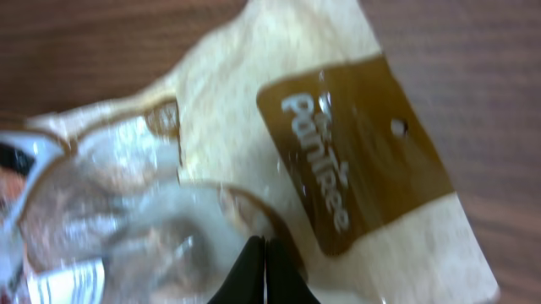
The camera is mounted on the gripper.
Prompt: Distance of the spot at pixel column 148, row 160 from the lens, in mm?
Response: 143

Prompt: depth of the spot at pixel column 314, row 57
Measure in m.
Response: 0.13

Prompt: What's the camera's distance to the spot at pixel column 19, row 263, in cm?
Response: 14

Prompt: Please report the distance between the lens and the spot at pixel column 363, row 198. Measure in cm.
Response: 12

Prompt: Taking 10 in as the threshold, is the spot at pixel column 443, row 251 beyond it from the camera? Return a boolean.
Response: False

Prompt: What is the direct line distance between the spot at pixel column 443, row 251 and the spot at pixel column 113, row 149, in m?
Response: 0.16

